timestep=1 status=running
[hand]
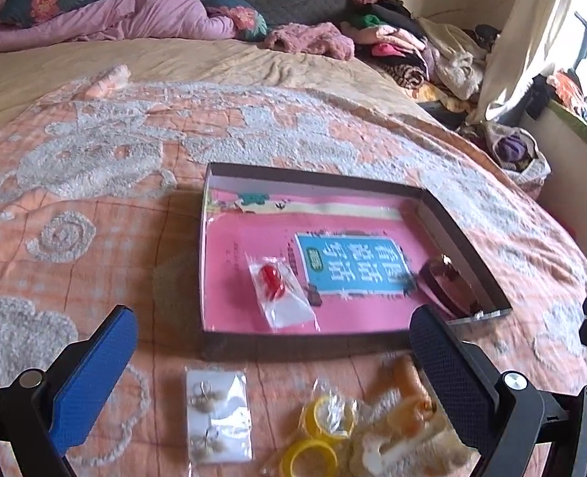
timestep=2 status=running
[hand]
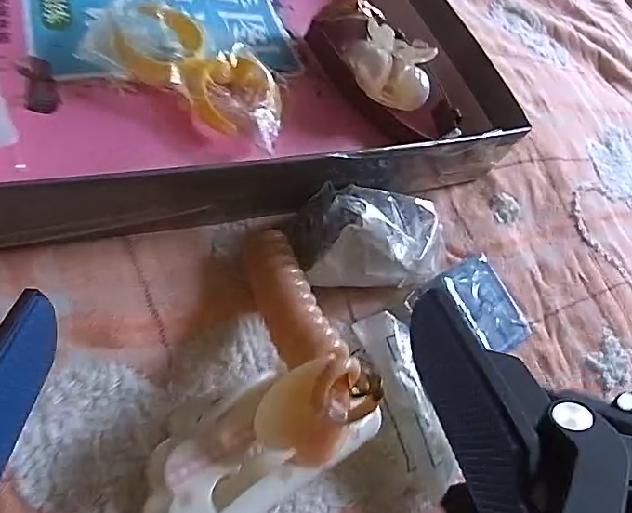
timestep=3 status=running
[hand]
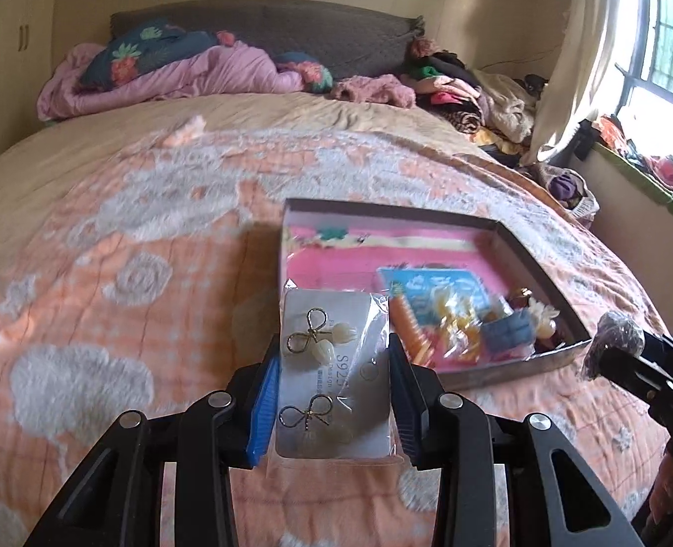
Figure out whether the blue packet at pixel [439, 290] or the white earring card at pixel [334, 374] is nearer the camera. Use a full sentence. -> Weighing the white earring card at pixel [334, 374] against the blue packet at pixel [439, 290] for camera distance, the nearer is the white earring card.
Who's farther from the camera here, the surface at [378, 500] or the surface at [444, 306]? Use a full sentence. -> As for the surface at [378, 500] and the surface at [444, 306], the farther away is the surface at [444, 306].
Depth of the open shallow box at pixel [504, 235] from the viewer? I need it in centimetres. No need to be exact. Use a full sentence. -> The distance between the lens and the open shallow box at pixel [504, 235] is 38 cm.
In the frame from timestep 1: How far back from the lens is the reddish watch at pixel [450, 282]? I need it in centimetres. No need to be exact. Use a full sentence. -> By my estimate, the reddish watch at pixel [450, 282] is 33 cm from the camera.
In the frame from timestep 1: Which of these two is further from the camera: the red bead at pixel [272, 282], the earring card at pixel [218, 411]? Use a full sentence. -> Ranking the red bead at pixel [272, 282] and the earring card at pixel [218, 411] by depth, the farther comes out as the red bead.
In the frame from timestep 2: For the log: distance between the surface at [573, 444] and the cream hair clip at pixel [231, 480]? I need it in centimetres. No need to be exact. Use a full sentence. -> The distance separating the surface at [573, 444] and the cream hair clip at pixel [231, 480] is roughly 9 cm.
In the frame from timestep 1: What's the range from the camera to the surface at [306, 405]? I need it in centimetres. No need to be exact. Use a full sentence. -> The depth of the surface at [306, 405] is 21 cm.
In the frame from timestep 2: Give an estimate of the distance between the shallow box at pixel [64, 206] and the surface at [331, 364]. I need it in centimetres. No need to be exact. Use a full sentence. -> The estimated distance from the surface at [331, 364] to the shallow box at pixel [64, 206] is 8 cm.
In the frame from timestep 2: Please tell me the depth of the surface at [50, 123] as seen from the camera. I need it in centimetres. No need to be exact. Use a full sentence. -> The z-distance from the camera to the surface at [50, 123] is 18 cm.
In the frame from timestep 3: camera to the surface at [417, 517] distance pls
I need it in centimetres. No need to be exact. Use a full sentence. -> Relative to the camera, the surface at [417, 517] sits at a depth of 14 cm.
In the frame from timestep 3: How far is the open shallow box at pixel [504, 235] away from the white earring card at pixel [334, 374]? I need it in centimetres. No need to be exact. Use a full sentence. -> The actual distance between the open shallow box at pixel [504, 235] and the white earring card at pixel [334, 374] is close to 37 cm.
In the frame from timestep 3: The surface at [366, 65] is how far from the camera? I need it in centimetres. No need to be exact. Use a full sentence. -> From the lens, the surface at [366, 65] is about 162 cm away.
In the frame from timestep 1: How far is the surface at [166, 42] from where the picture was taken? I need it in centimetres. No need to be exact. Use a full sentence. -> The camera is separated from the surface at [166, 42] by 108 cm.
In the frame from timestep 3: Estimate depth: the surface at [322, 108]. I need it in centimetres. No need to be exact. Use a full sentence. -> The surface at [322, 108] sits 100 cm from the camera.
